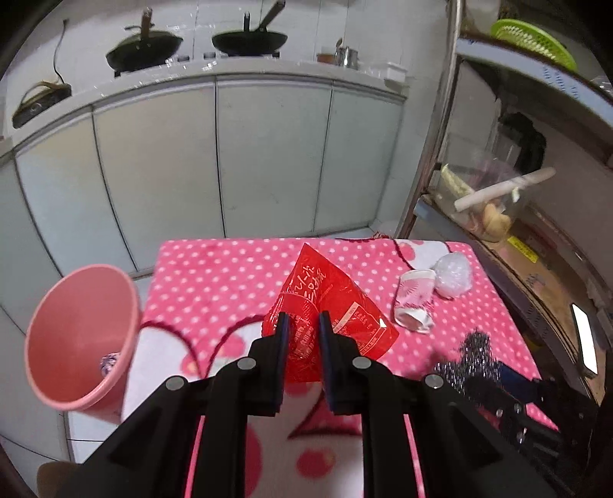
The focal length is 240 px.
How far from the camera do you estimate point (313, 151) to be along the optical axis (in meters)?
0.807

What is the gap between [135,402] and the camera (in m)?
0.143

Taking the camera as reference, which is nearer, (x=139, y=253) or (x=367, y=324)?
(x=367, y=324)

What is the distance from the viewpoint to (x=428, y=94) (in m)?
0.672

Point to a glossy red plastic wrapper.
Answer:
[326,307]

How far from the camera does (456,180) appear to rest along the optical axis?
1.343 feet

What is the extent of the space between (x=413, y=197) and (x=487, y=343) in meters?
0.419

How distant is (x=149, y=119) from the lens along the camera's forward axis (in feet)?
1.584

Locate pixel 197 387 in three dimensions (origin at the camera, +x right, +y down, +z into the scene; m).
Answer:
(-0.038, 0.045, 0.069)

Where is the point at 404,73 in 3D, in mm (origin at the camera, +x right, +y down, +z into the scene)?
(389, -723, 642)

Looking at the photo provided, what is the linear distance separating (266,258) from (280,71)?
2.058 feet

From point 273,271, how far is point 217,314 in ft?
0.290

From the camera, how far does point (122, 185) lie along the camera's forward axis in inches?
22.11

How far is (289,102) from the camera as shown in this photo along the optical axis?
0.643m

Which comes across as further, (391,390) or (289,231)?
(289,231)

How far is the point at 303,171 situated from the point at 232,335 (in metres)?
0.752

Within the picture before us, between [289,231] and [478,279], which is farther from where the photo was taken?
[289,231]

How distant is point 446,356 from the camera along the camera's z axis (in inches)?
8.74
